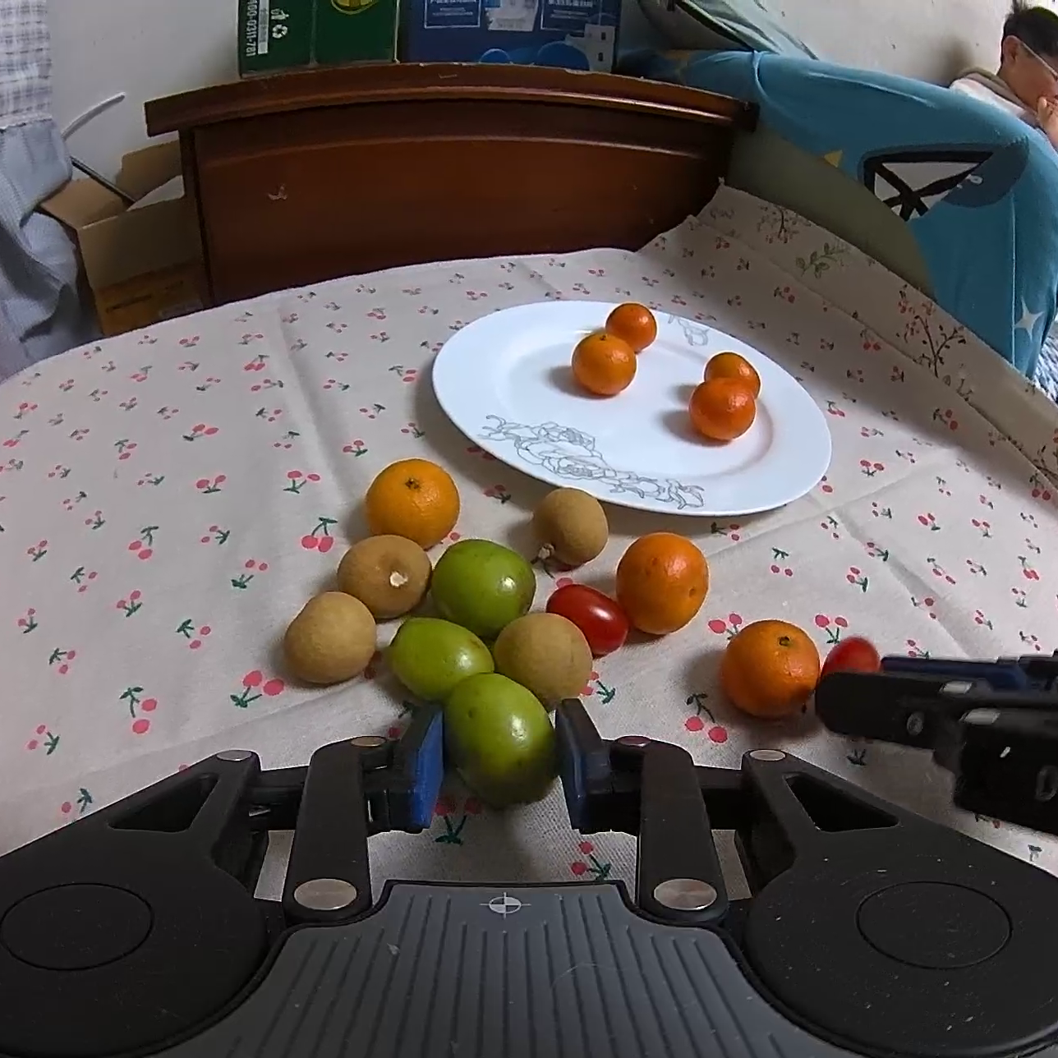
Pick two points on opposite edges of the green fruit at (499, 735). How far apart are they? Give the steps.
Real size ≈ 3.3 cm
Edge pixels: (493, 673), (508, 807)
Size in the image = √((508 - 493)² + (807 - 673)²) = 135 px
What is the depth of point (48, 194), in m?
0.401
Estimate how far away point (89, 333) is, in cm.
51.0
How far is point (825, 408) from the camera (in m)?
0.331
